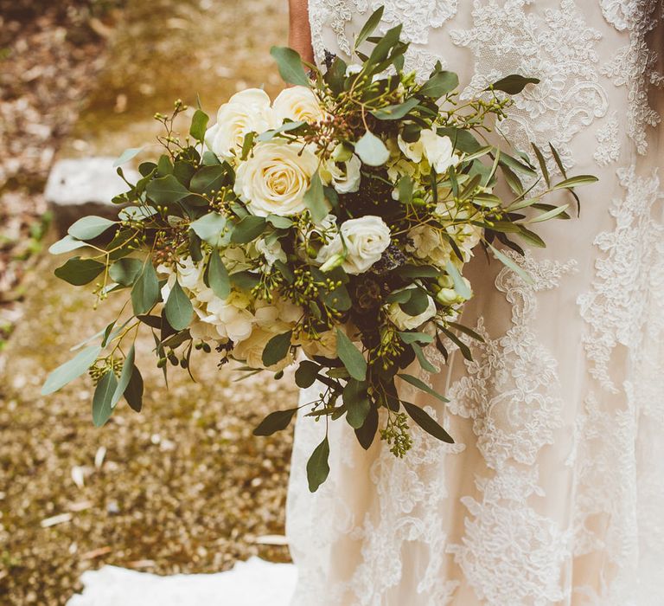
<question>please estimate depth for the white rose near 275,178
[centimetres]</question>
<answer>84.8 cm</answer>
<question>please estimate depth for the bridal bouquet
[centimetres]</question>
<answer>85.8 cm</answer>
<question>please estimate depth for the green leaf near 70,370
[centimetres]</question>
<answer>92.9 cm</answer>
<question>please estimate depth for pixel 647,0
[centimetres]</question>
<answer>93.1 cm</answer>
